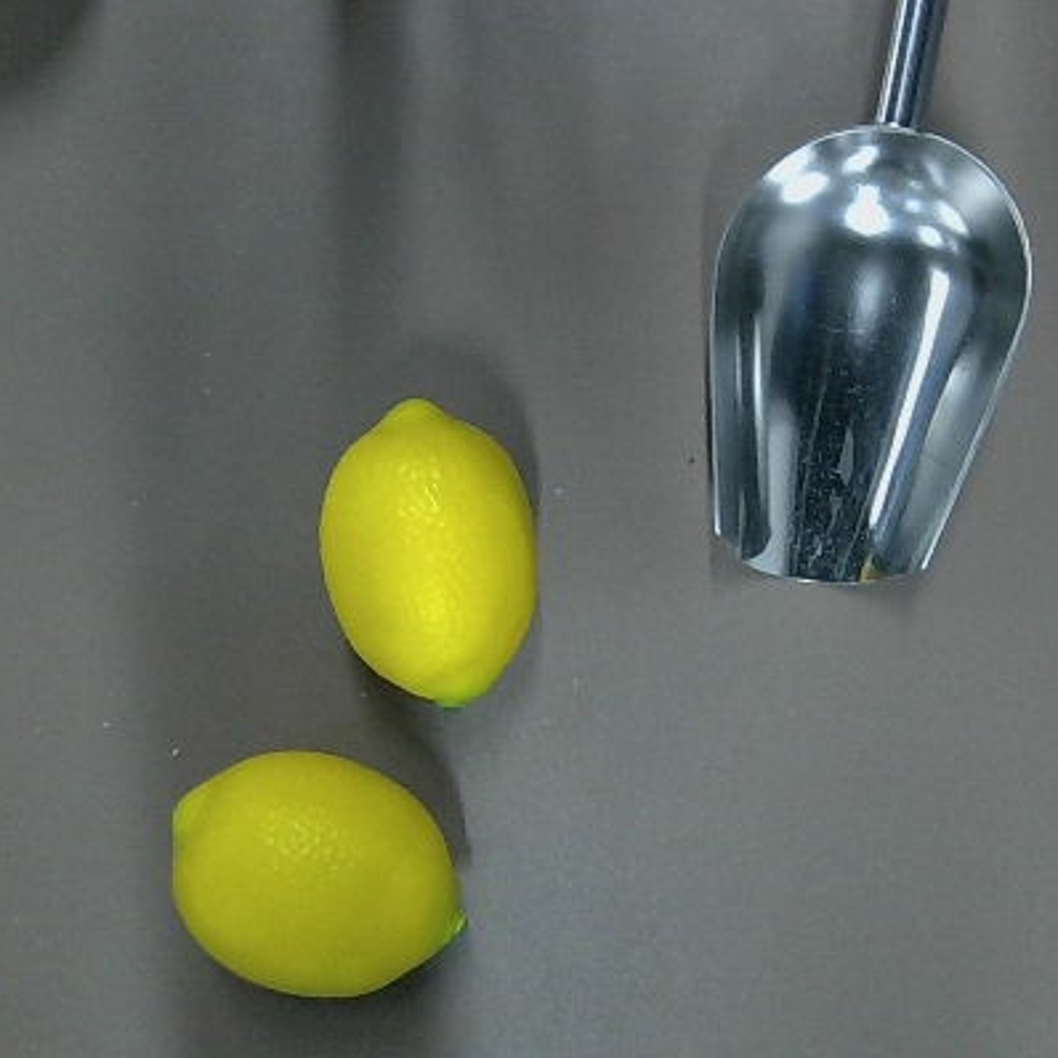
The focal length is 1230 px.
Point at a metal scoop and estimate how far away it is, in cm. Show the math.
Position in the image: (870, 272)
Edge pixels: (781, 162), (1026, 250)
Size in pixels = √((1026 - 781)² + (250 - 162)²) = 260 px
Actual size ≈ 8.0 cm
Depth = focal length · actual size / size in pixels = 1230 · 8.0 / 260 = 37.8 cm
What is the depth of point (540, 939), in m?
0.41
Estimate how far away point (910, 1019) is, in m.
0.41
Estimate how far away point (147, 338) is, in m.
0.41
